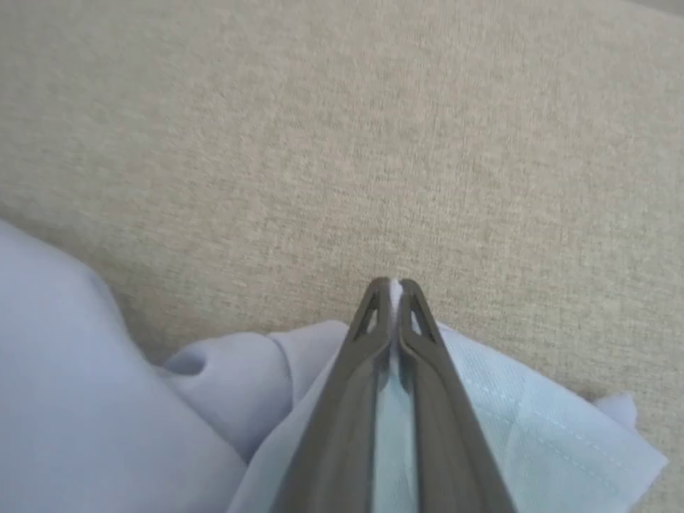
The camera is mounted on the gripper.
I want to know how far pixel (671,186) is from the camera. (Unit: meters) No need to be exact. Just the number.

0.14

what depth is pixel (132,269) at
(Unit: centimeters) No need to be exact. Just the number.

13

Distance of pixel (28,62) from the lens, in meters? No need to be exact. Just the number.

0.16

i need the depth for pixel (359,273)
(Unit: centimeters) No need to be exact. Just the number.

13

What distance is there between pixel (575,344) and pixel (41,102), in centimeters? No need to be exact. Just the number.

23

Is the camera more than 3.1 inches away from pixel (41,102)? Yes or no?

yes

